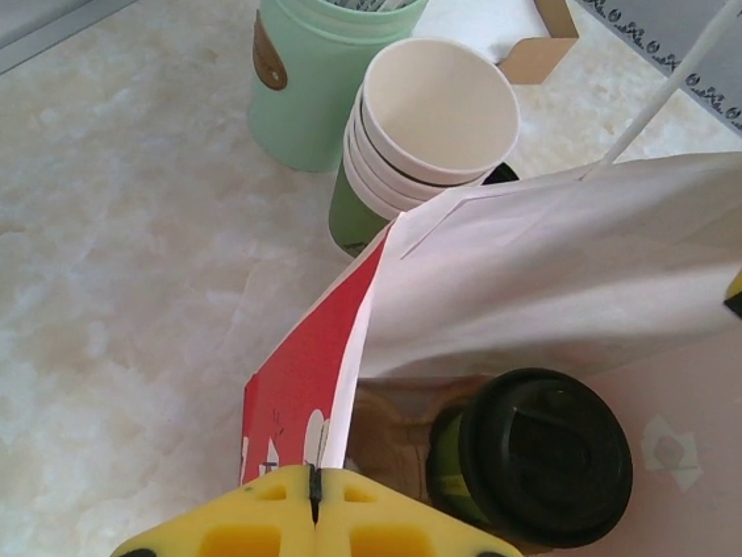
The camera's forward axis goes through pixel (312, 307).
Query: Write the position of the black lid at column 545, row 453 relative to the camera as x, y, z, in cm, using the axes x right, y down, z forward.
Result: 11.4, 7.2, 25.2
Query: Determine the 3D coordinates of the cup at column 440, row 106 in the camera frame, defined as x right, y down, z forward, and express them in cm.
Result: 7.8, -12.2, 31.3
